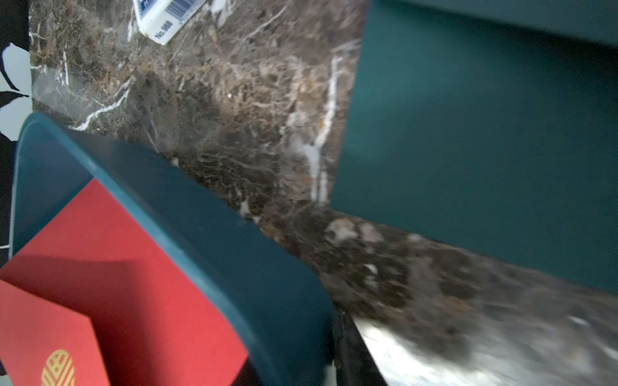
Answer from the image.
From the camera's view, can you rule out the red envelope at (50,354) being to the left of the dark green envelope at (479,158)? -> no
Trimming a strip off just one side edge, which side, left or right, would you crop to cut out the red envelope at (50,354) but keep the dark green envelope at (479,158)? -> left
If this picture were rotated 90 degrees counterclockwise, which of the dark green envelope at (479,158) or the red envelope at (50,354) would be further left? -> the dark green envelope
